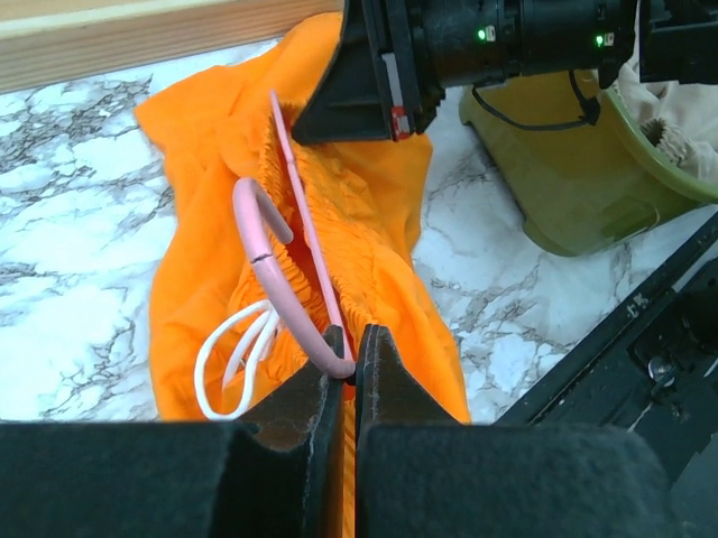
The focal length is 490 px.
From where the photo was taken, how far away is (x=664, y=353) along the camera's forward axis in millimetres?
462

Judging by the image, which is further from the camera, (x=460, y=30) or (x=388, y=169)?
(x=388, y=169)

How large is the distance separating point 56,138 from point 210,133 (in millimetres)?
117

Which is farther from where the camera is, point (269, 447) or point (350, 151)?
point (350, 151)

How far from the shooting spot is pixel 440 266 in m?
0.443

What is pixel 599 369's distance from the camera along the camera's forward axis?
17.53 inches

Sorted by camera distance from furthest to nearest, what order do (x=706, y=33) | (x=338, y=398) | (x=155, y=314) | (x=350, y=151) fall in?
(x=350, y=151), (x=155, y=314), (x=706, y=33), (x=338, y=398)

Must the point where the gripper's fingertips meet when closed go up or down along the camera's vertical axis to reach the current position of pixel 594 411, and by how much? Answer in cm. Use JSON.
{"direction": "down", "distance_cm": 10.9}

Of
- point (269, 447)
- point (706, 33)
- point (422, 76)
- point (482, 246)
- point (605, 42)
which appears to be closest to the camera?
point (269, 447)

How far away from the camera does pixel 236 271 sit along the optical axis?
365mm

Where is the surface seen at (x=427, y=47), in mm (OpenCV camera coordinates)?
(38, -122, 266)

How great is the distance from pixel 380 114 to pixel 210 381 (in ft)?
0.646

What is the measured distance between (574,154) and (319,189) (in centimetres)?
21.7

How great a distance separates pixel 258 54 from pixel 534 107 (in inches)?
10.60

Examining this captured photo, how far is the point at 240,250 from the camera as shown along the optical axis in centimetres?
37.5

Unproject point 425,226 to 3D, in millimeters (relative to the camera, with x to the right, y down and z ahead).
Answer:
(63, -39, 455)

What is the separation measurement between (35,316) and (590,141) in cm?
42.3

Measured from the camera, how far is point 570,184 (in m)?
0.400

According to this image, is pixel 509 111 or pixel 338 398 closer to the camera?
pixel 338 398

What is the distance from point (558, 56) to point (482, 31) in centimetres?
4.2

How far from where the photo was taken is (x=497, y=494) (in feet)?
0.099

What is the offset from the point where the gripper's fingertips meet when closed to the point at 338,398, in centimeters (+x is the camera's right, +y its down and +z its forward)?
(-0.4, 0.4, -5.8)

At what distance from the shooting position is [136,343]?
0.353m

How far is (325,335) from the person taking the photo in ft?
0.427

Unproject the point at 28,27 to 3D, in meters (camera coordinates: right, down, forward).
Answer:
(-0.243, -0.178, 0.369)

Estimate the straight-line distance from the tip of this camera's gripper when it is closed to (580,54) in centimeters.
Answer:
20.3

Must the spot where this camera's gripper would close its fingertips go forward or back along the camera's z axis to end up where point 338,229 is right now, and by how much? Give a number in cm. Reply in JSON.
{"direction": "forward", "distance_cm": 13.7}
